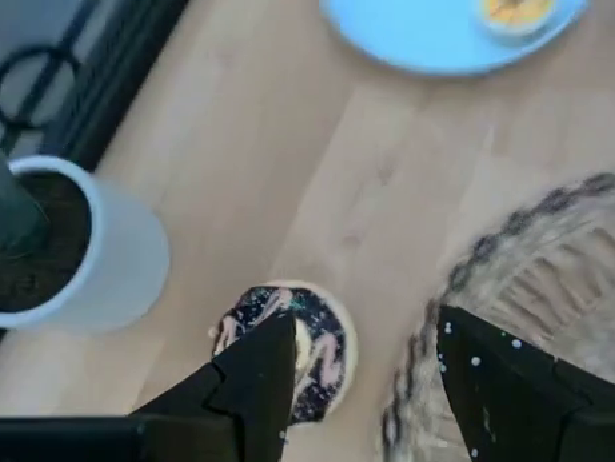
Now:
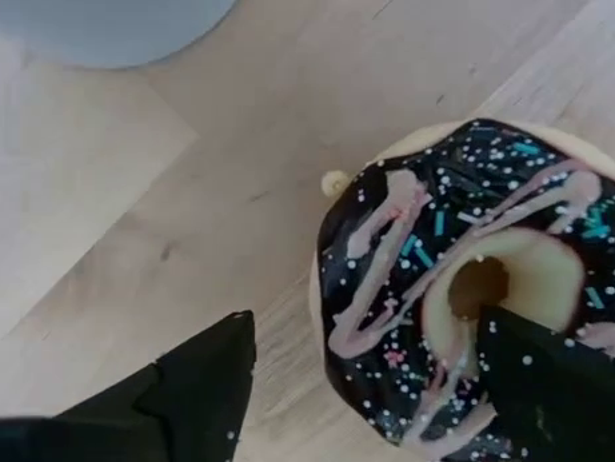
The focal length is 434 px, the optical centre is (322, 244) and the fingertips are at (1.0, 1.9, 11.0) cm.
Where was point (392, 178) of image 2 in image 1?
[224, 320]
